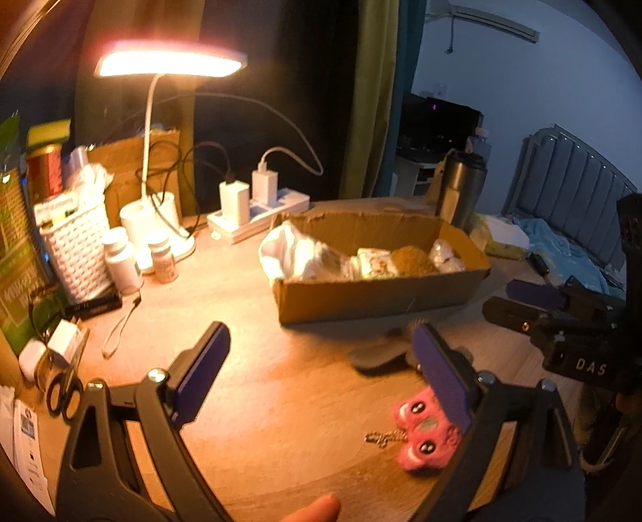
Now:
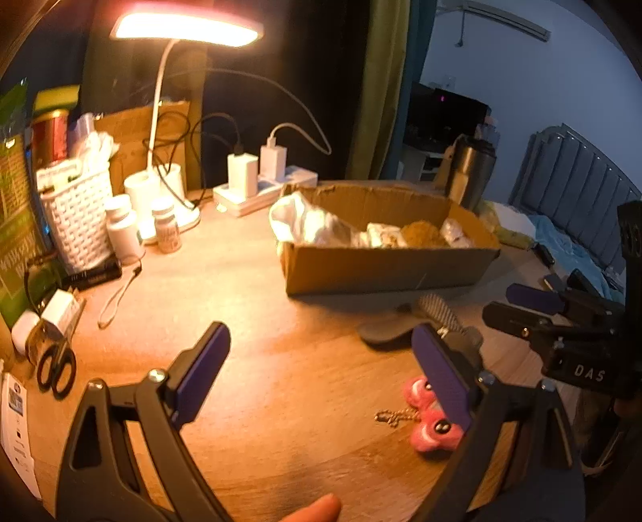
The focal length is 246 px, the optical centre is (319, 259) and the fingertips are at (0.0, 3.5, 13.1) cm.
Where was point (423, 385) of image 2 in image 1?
[410, 409]
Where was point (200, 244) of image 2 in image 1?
[196, 274]
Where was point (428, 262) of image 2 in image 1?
[417, 286]
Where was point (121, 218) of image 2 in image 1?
[119, 251]
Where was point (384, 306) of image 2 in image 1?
[374, 331]
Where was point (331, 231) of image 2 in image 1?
[321, 261]
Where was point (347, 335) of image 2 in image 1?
[337, 362]
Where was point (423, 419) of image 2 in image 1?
[409, 440]
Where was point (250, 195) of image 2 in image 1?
[243, 223]
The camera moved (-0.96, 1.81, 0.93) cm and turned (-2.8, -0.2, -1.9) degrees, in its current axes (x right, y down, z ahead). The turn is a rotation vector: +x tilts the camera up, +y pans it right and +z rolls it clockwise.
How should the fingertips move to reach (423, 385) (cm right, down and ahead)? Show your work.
In image 1: (410, 409)
Lens distortion: noticeable, but triangulation still works here
Without the rotation = (410, 409) rotated by (2.8, 0.2, 1.9) degrees = (404, 396)
Parallax in x = 404 − 423 = -19 px
Pixels from centre = 404 − 319 = 85 px
Depth = (focal length × move right − pixels from centre × move ahead) / parallax = (246 × (-0.96) − 85 × 0.93) / (-19) = (-236.16 − 79.05) / (-19) = -315.21 / (-19) = 16.6 cm
Right of the camera ≈ 8.4 cm
Down from the camera ≈ 10.1 cm
Offset = (right, down, depth) − fingertips = (8.4, 10.1, 16.6) − (0.0, 3.5, 13.1) = (8.4, 6.6, 3.5) cm
Between the fingers? no
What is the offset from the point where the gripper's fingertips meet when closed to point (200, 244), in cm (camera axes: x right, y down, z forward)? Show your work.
In image 1: (196, 274)
Lens distortion: too large to triangulate
Estimated depth ≈ 28.3 cm
Right of the camera ≈ -14.9 cm
Down from the camera ≈ -1.9 cm
Offset = (right, down, depth) − fingertips = (-14.9, -1.9, 28.3) − (0.0, 3.5, 13.1) = (-14.9, -5.4, 15.2) cm
Between the fingers? no
